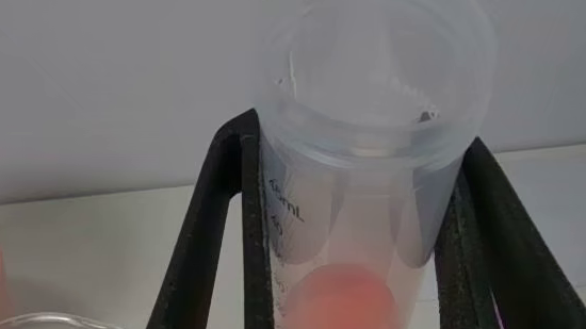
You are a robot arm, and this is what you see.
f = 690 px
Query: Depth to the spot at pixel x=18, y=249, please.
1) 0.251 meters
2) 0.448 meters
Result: 2
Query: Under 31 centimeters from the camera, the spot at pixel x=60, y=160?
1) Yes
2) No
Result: 2
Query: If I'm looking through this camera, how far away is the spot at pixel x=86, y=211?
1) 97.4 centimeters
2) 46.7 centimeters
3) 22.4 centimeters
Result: 2
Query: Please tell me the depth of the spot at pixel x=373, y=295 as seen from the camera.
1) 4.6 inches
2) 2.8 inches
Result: 1
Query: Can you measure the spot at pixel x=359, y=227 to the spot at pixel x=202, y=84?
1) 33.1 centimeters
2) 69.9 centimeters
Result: 1
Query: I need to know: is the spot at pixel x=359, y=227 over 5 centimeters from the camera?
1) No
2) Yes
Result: 2
